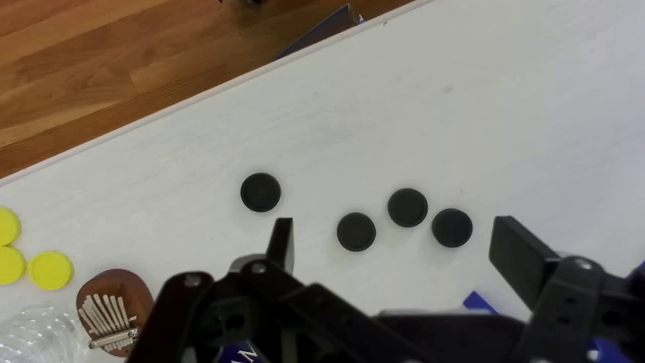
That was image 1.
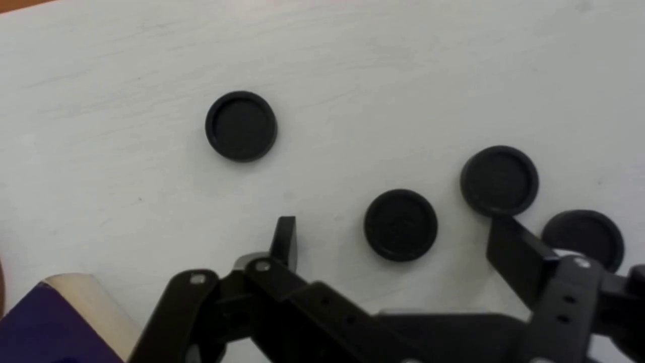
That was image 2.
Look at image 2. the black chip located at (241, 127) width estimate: 3 cm
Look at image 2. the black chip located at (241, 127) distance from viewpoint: 16 cm
